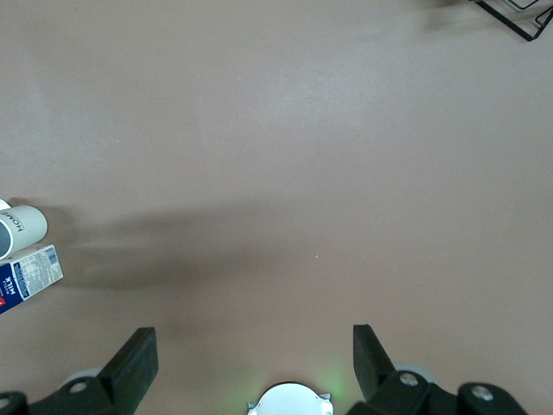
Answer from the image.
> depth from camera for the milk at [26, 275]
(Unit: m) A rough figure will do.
about 0.57 m
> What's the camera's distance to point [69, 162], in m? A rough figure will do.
about 0.62 m
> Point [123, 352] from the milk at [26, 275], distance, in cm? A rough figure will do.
about 59 cm
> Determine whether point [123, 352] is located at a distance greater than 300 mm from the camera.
no
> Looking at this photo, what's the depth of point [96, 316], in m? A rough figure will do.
about 0.69 m
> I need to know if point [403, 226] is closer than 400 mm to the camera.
no
